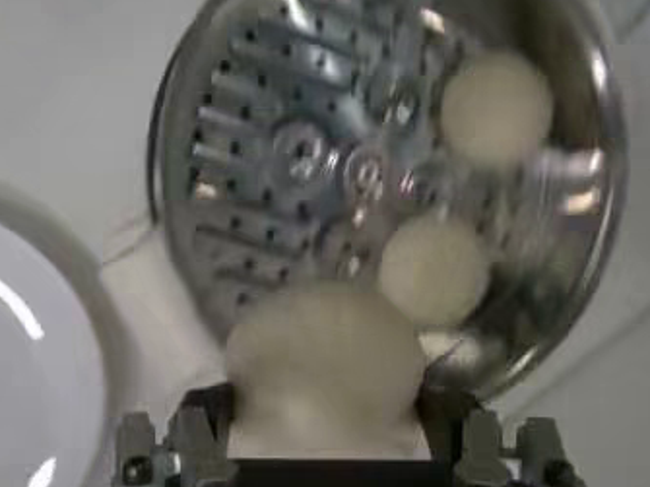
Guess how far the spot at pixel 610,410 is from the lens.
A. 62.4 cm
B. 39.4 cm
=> A
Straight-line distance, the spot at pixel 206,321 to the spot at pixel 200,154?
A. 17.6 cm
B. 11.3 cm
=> B
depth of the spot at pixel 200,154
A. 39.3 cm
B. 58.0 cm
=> A
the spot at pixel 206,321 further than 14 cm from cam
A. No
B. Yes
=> B
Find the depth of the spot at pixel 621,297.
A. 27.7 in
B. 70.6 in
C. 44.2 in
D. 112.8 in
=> A
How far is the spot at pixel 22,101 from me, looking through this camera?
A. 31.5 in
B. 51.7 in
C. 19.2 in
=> C
